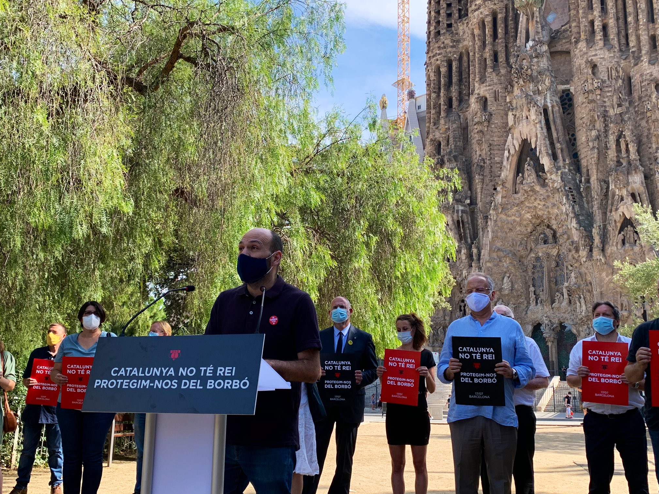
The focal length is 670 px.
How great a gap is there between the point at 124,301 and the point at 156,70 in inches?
138

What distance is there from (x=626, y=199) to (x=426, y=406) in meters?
29.3

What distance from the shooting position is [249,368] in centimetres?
275

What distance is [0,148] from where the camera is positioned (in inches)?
259

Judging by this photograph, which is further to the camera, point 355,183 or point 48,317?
point 355,183

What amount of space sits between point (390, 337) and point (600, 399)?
7.75 m

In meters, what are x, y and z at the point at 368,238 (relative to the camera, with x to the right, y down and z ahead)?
(0.76, -0.18, 13.18)

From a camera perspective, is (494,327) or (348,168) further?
(348,168)

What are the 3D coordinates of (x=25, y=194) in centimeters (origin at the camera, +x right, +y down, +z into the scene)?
(-303, -53, 669)

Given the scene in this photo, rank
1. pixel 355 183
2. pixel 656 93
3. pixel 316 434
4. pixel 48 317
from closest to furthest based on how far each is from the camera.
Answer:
1. pixel 316 434
2. pixel 48 317
3. pixel 355 183
4. pixel 656 93

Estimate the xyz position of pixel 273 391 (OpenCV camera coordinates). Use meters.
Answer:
(-0.28, 0.72, 3.36)

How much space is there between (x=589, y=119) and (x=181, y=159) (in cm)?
3143

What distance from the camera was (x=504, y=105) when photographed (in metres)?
40.7

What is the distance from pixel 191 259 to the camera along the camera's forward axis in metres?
9.79

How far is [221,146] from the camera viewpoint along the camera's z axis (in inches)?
315

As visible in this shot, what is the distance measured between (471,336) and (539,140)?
34.0 m

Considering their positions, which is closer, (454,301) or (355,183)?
(355,183)

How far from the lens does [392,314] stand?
13.5 meters

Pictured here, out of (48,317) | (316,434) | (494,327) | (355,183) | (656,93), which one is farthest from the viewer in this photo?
(656,93)

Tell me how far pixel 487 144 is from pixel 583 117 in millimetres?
6032

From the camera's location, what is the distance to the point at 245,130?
819cm

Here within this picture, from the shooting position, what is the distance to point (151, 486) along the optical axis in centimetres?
301

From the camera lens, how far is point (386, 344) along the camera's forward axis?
1335cm
